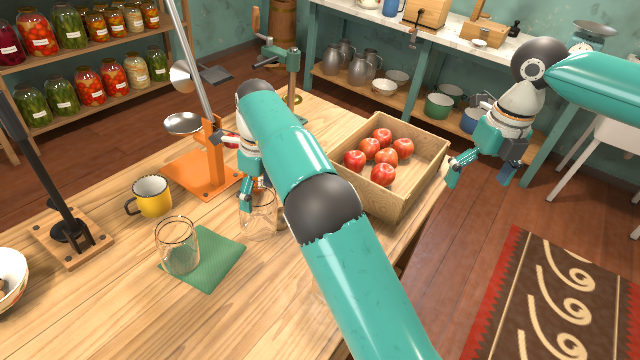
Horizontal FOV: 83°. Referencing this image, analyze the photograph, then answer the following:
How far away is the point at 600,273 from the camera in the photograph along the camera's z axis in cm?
200.8

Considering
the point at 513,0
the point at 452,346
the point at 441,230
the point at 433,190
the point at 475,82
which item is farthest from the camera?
the point at 475,82

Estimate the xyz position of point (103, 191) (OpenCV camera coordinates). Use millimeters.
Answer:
(-602, 32, 1003)

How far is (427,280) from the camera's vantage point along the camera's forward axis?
1855 millimetres

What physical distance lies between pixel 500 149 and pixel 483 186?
2.074 meters

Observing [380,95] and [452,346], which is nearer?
[452,346]

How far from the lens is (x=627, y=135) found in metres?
1.968

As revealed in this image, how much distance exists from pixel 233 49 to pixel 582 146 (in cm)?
313.4

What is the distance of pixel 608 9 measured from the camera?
7.195ft

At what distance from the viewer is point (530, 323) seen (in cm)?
173.1

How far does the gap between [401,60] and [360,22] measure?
668 mm

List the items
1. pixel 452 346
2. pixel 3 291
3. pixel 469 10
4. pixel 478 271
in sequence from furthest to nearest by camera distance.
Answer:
pixel 469 10
pixel 478 271
pixel 452 346
pixel 3 291

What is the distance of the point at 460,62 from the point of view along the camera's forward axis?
2.845 metres

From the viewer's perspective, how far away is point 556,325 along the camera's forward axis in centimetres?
173.8

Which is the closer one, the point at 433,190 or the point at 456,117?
the point at 433,190

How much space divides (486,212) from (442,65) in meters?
1.269

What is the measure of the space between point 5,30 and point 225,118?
4.777 feet

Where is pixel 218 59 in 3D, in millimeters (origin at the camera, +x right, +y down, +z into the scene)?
(-981, -1165, 3491)

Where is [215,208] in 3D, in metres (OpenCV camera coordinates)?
(-0.290, 0.079, 1.001)

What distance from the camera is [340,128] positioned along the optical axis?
136.7 centimetres

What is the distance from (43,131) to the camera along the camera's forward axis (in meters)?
2.184

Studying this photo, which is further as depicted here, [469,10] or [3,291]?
[469,10]

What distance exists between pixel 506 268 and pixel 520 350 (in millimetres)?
457
